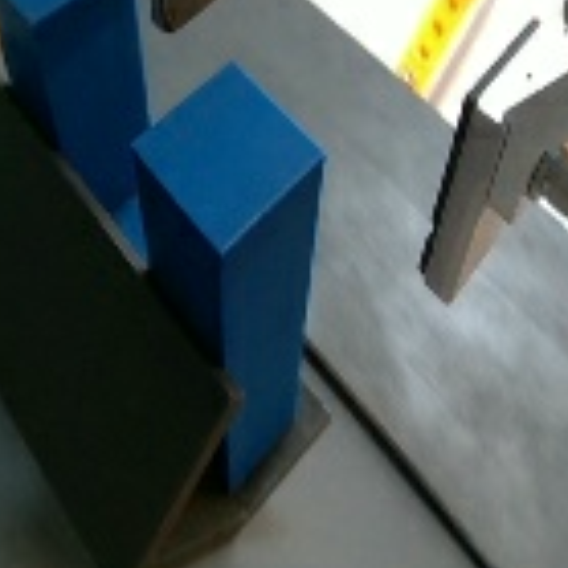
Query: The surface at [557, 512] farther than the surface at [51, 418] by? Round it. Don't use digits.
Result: Seven inches.
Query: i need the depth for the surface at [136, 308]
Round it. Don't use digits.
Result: Six inches.
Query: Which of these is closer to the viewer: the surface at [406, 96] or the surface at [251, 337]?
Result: The surface at [251, 337].
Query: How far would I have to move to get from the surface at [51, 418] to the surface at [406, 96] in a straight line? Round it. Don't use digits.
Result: Fifteen inches.
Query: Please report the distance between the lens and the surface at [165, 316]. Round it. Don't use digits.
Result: Six inches.
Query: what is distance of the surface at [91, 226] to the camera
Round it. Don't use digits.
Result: Six inches.
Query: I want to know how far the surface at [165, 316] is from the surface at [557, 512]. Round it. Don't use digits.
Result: Eleven inches.
